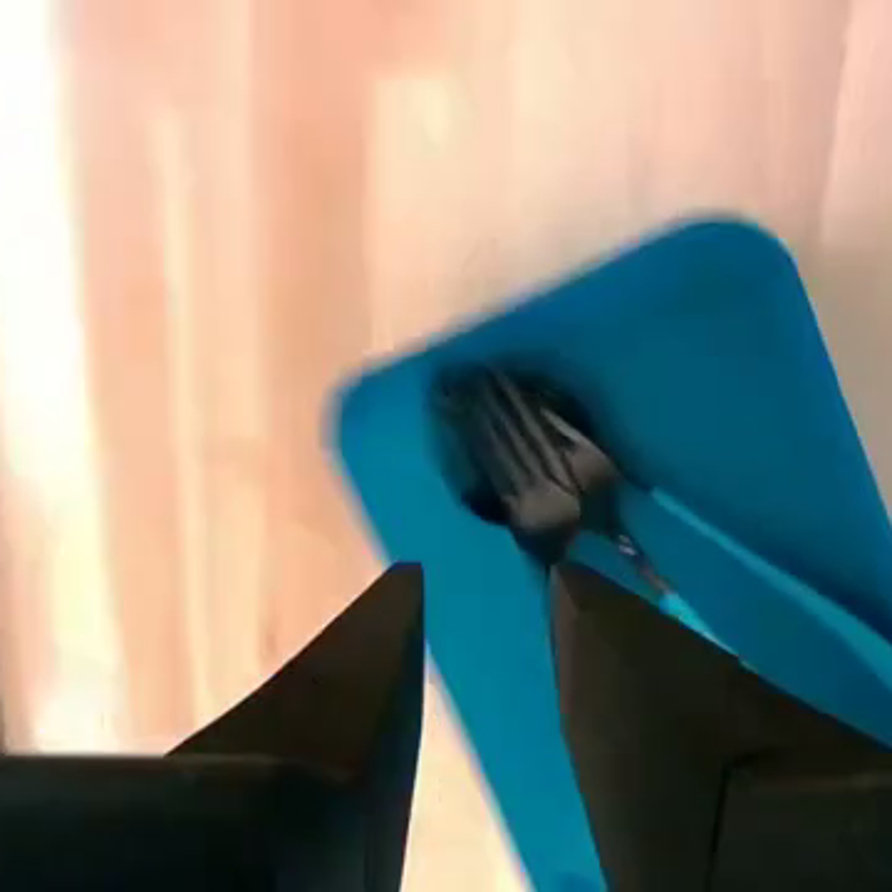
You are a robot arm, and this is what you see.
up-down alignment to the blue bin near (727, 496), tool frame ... down by 39 mm
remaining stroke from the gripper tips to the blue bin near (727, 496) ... 127 mm
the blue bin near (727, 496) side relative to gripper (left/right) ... right
